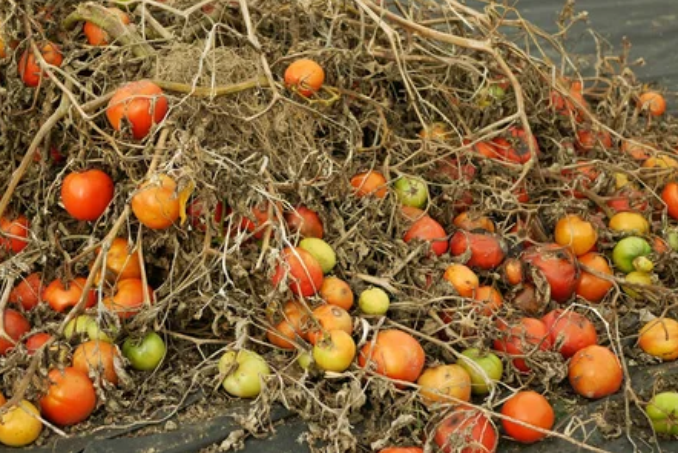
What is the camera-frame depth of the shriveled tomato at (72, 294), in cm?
266.6
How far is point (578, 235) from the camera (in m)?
2.926
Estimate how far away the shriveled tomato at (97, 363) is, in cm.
249.0
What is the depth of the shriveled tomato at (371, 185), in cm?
295.5
